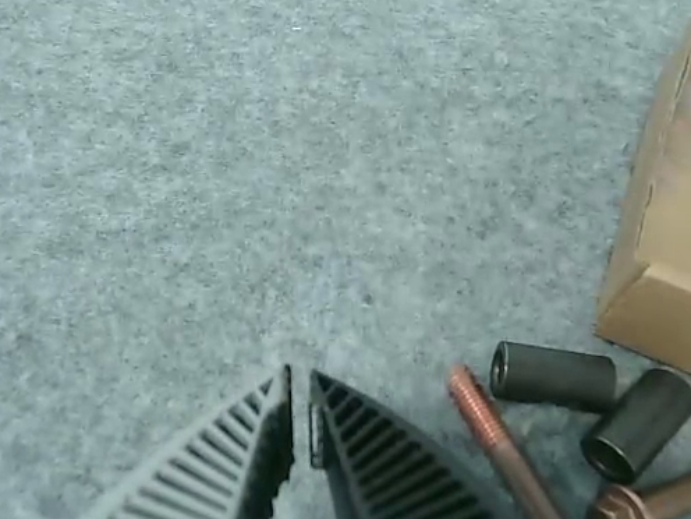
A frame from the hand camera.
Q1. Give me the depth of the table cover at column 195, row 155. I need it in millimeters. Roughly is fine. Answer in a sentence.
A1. From the lens, the table cover at column 195, row 155 is about 249 mm away.

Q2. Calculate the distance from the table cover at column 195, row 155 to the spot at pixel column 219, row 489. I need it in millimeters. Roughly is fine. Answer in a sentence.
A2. A string stretched from the table cover at column 195, row 155 to the spot at pixel column 219, row 489 would measure 178 mm.

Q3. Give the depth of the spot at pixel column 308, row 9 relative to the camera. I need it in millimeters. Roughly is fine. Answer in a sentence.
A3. Looking through the camera, the spot at pixel column 308, row 9 is about 300 mm away.

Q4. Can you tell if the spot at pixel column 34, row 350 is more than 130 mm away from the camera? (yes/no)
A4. Yes.

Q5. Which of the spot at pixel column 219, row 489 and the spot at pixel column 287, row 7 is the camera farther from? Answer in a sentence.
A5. Comparing the spot at pixel column 219, row 489 with the spot at pixel column 287, row 7, the object at greater depth is the spot at pixel column 287, row 7.

